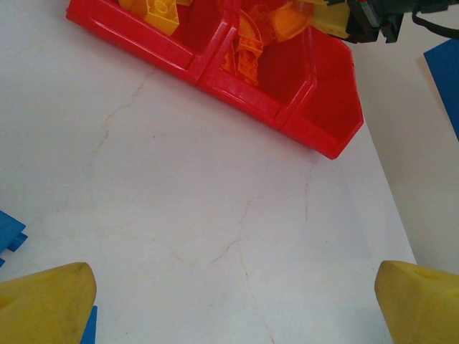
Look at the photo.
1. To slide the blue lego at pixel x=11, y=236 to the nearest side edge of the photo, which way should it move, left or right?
left
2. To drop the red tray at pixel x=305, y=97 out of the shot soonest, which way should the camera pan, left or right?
left
